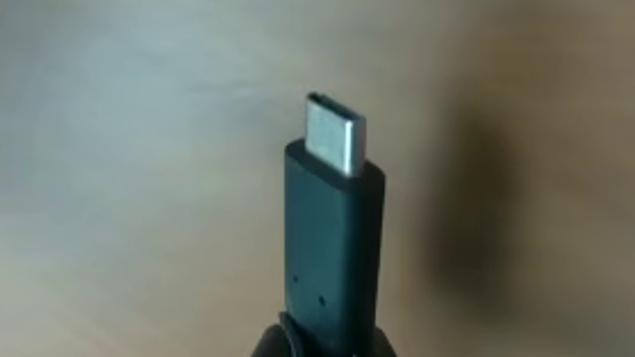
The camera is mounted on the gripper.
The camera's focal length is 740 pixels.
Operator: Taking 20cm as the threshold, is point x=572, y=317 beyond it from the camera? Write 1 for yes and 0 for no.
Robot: 0
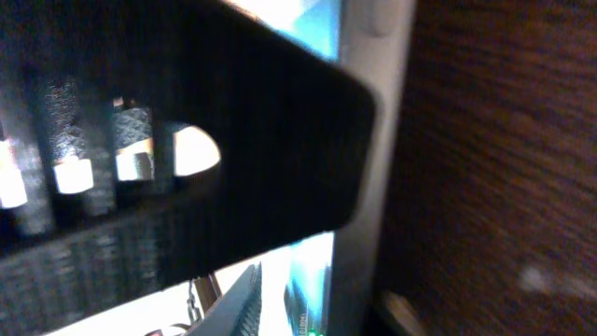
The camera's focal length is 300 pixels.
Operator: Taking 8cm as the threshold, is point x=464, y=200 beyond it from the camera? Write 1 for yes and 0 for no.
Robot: 0
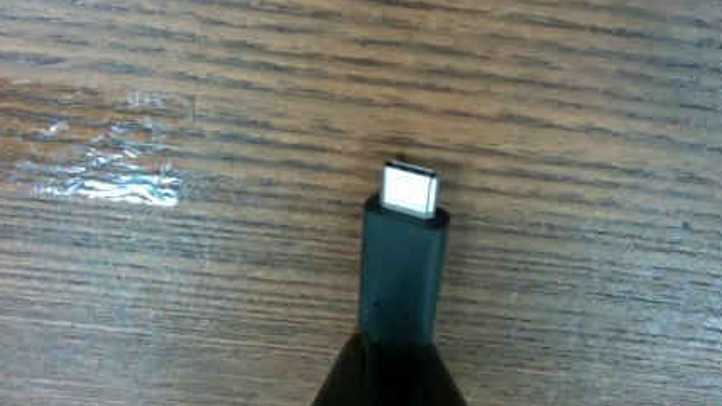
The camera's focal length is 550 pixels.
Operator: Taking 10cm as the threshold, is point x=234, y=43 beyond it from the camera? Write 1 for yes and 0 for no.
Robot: 0
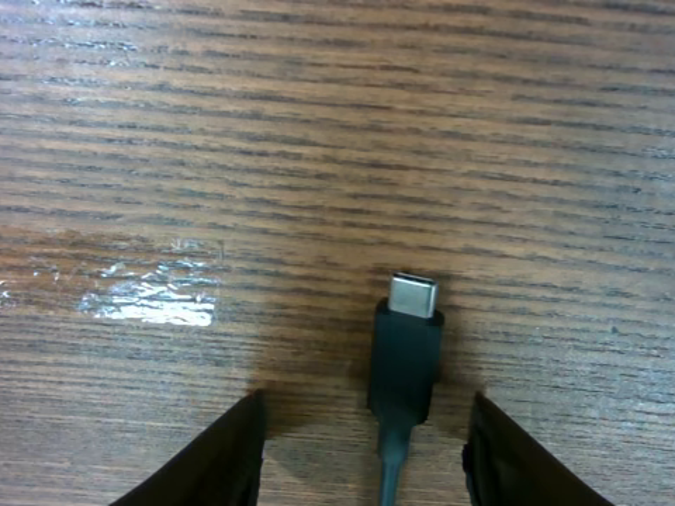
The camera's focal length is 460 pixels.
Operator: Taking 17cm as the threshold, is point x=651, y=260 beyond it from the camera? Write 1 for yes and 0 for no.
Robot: 0
